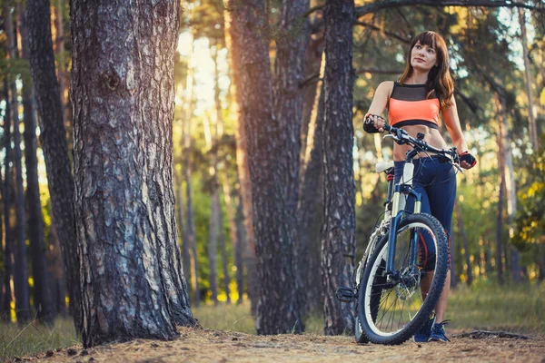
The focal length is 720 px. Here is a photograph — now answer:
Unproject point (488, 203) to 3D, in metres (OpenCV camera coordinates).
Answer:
(14.91, 1.54, 50.09)

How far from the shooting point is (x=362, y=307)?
5.14 meters

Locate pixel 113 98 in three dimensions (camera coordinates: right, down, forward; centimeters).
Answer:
(-107, -56, 484)

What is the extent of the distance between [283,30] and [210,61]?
666 inches

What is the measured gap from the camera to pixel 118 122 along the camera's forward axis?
4824 millimetres

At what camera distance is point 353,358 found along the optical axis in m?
4.24

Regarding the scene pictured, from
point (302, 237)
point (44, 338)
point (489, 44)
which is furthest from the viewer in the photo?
point (302, 237)

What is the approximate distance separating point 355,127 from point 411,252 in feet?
43.0

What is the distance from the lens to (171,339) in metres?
4.68

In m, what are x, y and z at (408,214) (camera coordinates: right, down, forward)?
(0.94, 0.23, 5.04)

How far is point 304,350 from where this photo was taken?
15.0 feet

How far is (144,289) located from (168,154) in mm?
999

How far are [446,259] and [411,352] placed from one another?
62 cm

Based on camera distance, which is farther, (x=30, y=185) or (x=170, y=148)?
(x=30, y=185)

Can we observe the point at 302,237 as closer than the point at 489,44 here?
No

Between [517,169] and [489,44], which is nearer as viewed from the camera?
[489,44]

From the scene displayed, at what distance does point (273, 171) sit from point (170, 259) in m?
4.93

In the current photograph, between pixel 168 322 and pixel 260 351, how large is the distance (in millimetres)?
689

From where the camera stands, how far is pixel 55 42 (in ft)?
54.5

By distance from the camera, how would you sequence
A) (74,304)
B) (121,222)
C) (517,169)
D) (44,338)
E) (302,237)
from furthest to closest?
(517,169) → (302,237) → (74,304) → (44,338) → (121,222)

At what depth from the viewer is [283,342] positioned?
16.4 ft

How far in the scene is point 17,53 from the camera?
53.3ft

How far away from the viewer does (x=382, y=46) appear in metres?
18.1
